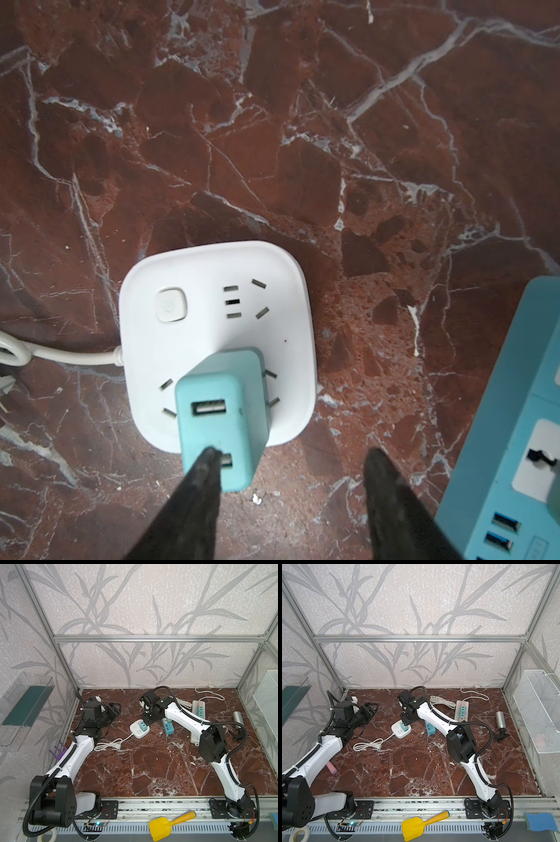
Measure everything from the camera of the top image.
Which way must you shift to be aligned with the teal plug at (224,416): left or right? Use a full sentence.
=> To center on the teal plug at (224,416), the arm must translate left.
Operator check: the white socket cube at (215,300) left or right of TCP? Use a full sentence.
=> To reach the white socket cube at (215,300), the hand has to go left.
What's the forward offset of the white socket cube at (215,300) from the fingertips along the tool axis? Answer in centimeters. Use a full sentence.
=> Projected onto the approach axis, the distance from the fingertips to the white socket cube at (215,300) comes to 7.7 centimeters.
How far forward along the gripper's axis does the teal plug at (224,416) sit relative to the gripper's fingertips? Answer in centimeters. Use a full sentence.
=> The teal plug at (224,416) lies ahead of the gripper tips, along the gripper axis, by 1.9 centimeters.
